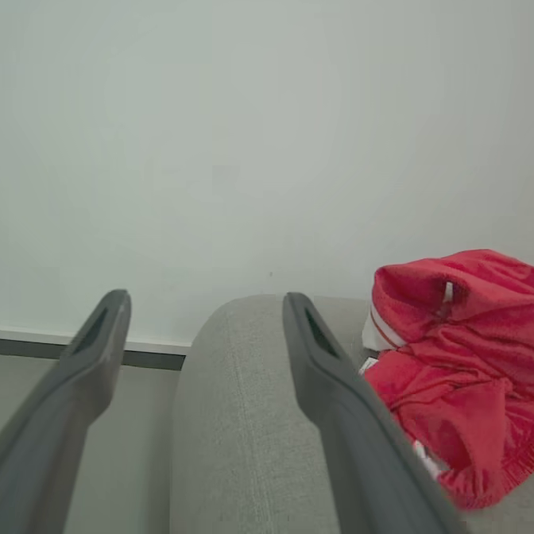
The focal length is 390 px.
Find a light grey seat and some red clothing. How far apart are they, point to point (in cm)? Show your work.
Light grey seat: at (249, 461), depth ≈ 30.0 cm
Red clothing: at (489, 376), depth ≈ 27.6 cm
Gap in the image plane ≈ 18.7 cm
Depth gap = 30.0 − 27.6 = 2.4 cm
Total distance = √(gap in the image plane² + depth gap²) = √(18.7² + 2.4²) = 18.9 cm
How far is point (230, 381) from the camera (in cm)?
38.0
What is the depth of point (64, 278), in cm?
74.5
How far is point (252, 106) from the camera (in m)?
0.624
